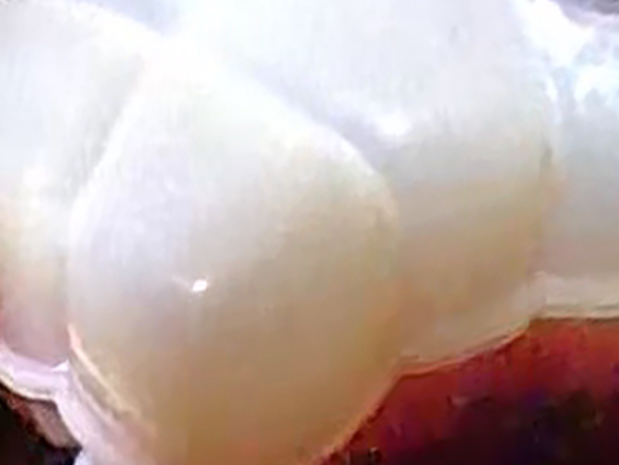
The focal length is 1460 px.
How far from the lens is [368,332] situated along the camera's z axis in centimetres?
34.0

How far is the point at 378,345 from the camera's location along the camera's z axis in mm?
342

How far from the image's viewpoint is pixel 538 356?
355 mm

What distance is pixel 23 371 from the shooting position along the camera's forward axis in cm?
34.6

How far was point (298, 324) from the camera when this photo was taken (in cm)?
33.9

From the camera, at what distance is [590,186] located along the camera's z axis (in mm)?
324

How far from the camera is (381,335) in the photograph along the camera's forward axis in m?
0.34

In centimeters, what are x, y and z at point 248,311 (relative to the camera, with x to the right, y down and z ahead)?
(-1.4, 1.8, 33.7)

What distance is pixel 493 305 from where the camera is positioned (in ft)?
1.11

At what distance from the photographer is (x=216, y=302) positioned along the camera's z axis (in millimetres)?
335
